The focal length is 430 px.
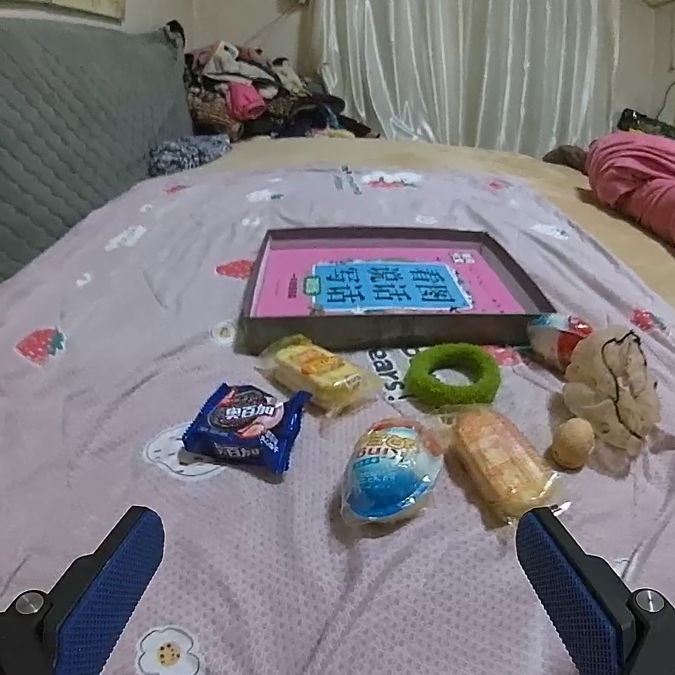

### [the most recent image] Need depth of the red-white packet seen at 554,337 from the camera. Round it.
Approx. 34 cm.

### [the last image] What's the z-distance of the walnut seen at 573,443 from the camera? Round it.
Approx. 25 cm.

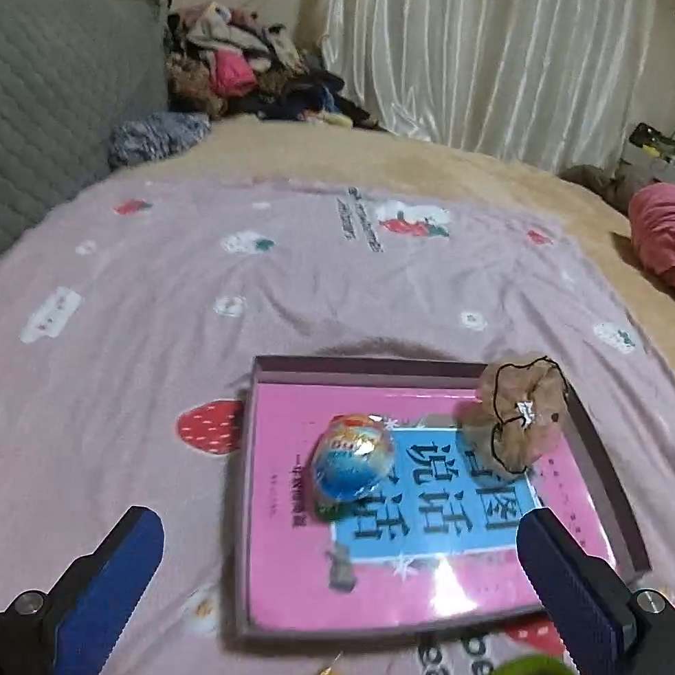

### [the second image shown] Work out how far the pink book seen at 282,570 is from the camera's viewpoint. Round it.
Approx. 26 cm.

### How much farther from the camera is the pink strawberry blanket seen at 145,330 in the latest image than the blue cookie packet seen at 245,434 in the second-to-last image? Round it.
13 cm.

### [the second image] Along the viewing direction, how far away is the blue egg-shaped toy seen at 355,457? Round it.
Approx. 28 cm.

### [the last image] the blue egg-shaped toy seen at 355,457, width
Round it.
Approx. 6 cm.

